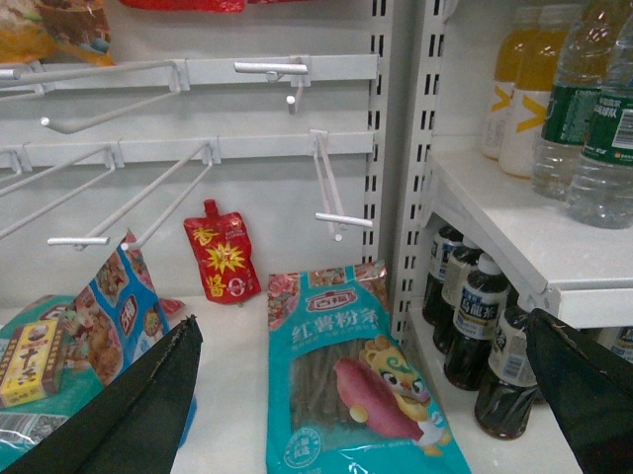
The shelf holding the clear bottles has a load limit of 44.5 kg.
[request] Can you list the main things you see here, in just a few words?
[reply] Food packets, bottles, shelves, metal hooks
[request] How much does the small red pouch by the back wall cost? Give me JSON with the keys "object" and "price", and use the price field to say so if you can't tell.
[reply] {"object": "small red pouch", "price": "can't tell from the photo"}
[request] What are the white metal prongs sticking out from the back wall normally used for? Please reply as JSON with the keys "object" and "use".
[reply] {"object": "white metal prongs", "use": "hanging packaged goods for display"}
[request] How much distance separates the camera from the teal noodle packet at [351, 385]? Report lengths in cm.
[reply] 45.5
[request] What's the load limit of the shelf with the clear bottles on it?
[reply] 44.5 kg
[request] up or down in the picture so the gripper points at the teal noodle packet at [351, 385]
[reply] down
